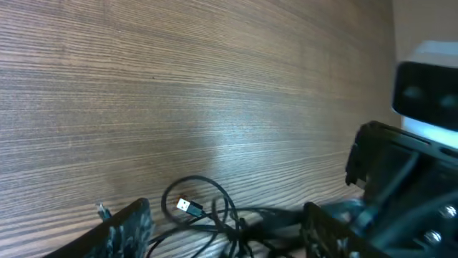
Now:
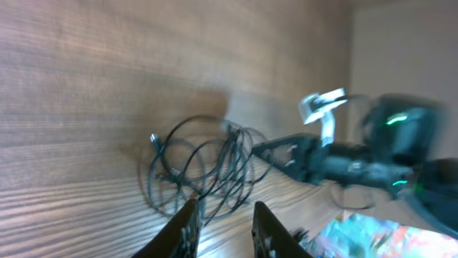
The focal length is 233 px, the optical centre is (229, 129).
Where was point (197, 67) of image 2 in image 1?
[211, 71]
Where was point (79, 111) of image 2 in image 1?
[87, 129]
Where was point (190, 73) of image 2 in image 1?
[204, 79]
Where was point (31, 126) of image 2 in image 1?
[39, 148]
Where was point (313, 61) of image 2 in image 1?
[346, 51]
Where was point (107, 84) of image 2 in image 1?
[115, 99]
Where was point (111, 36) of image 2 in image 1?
[115, 50]
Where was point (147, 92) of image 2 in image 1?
[158, 103]
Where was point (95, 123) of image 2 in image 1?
[105, 140]
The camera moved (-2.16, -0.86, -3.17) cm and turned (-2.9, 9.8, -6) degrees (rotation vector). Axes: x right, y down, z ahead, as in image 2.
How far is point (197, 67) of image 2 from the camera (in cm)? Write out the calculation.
In image 1: (211, 71)
Lens distortion: small
Without the rotation = (211, 71) rotated by (2.9, -9.8, 6) degrees = (177, 53)
Disparity in x = 177 - 197 = -20 px
Pixels from centre = 177 - 229 = -52 px
Depth = (focal length * move right - pixels from centre * move ahead) / disparity = (233 * (-2.16) - (-52) * (-3.17)) / (-20) = (-503.28 - 164.84) / (-20) = -668.12 / (-20) = 33.4 cm
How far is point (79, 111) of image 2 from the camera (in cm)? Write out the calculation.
In image 1: (87, 129)
Lens distortion: small
Without the rotation = (87, 129) rotated by (2.9, -9.8, 6) degrees = (26, 97)
Disparity in x = 26 - 79 = -53 px
Pixels from centre = 26 - 229 = -203 px
Depth = (focal length * move right - pixels from centre * move ahead) / disparity = (233 * (-2.16) - (-203) * (-3.17)) / (-53) = (-503.28 - 643.51) / (-53) = -1146.79 / (-53) = 21.6 cm
